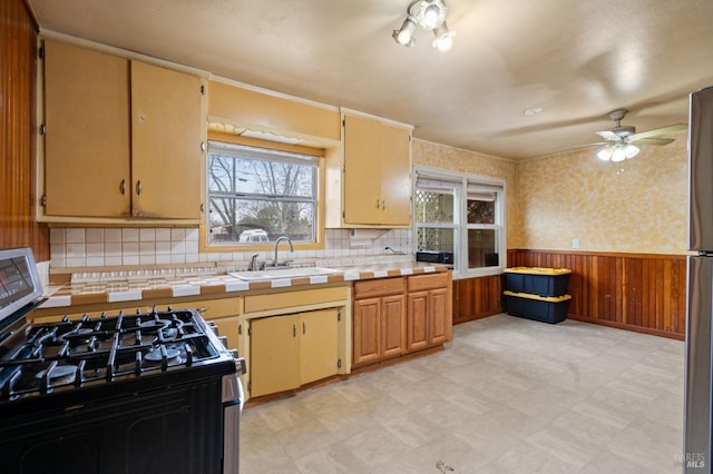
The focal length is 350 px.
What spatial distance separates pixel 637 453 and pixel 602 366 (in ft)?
4.56

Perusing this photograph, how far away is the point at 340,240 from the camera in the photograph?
3.51 metres

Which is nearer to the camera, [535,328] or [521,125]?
[521,125]

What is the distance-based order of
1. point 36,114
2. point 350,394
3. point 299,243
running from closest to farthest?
point 36,114 → point 350,394 → point 299,243

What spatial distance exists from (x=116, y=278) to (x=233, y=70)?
1634 mm

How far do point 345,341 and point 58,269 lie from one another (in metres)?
1.99

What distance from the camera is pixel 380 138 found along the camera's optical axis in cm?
344

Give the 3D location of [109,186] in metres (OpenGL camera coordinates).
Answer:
(-1.51, 0.31, -2.11)

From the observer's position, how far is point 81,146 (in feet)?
6.66

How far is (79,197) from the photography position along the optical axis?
6.66ft

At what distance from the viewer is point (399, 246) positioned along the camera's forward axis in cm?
405

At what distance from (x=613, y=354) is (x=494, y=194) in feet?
8.54

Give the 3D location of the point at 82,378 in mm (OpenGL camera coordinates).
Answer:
(-616, -320, -780)

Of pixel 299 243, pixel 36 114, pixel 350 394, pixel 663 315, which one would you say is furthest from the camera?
pixel 663 315

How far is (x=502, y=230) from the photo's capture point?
522cm

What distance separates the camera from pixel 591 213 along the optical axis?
4641mm

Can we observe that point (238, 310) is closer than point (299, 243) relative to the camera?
Yes

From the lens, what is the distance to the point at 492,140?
430cm

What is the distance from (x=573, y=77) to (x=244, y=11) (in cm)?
231

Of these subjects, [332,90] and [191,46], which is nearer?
[191,46]

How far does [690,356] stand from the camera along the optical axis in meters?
0.97

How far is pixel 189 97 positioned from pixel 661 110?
13.4 ft

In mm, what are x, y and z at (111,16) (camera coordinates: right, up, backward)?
(-1289, 1165, -1824)
